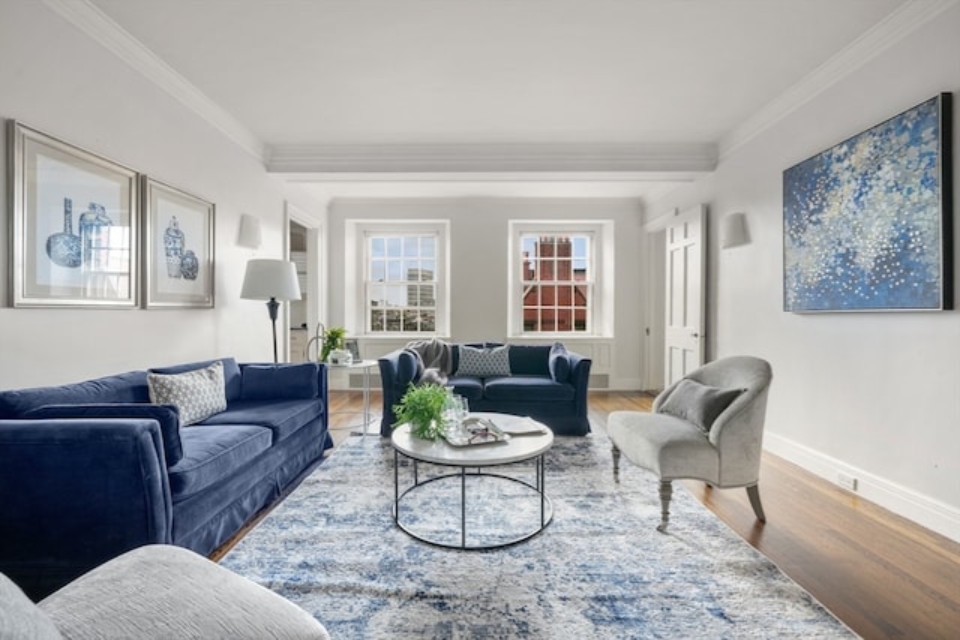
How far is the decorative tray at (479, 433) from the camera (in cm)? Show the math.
Endpoints: (443, 438), (506, 433)
Real size: about 31.3 cm
Size in pixels = sqrt((506 - 443)^2 + (438 - 433)^2) = 63 px
Focal length: about 450 px
Distance = focal length * real size / size in pixels = 450 * 31.3 / 63 = 223.6 cm
